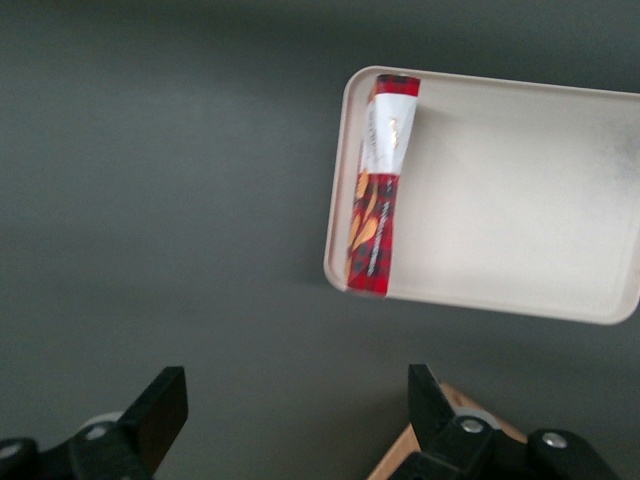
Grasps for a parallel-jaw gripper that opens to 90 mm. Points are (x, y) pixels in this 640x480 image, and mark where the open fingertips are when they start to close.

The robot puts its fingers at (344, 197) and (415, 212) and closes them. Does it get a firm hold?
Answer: Yes

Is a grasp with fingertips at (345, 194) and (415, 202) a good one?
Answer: Yes

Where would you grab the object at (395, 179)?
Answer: [[350, 170], [410, 203]]

